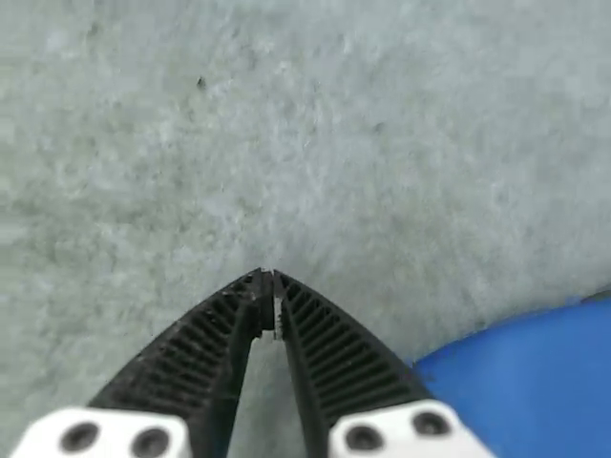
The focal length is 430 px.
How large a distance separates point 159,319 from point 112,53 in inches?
4.05

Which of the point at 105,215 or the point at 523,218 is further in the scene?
the point at 523,218

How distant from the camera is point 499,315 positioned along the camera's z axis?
18.1cm

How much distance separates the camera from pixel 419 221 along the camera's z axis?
18.2cm

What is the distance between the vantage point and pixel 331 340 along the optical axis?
0.105 m

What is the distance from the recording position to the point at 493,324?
0.173 meters

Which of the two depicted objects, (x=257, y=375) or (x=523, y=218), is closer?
(x=257, y=375)

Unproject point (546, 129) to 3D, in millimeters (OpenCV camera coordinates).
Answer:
(119, -46, 211)

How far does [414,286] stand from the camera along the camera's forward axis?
0.174m

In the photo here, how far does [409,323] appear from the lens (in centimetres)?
17.0

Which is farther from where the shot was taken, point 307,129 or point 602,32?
point 602,32

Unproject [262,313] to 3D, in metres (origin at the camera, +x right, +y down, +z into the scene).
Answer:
(-0.011, 0.026, 0.122)

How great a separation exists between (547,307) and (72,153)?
19.9 cm

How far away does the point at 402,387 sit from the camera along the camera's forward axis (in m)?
0.089

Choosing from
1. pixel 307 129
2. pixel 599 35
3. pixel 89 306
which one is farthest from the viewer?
pixel 599 35

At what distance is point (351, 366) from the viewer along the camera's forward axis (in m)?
0.095

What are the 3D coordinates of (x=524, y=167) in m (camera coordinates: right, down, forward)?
(0.104, -0.026, 0.202)

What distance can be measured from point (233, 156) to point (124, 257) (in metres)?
0.055

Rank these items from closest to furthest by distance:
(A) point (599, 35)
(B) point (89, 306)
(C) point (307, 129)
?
(B) point (89, 306) < (C) point (307, 129) < (A) point (599, 35)

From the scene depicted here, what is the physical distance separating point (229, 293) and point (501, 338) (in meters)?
0.101

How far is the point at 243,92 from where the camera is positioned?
17.7 centimetres
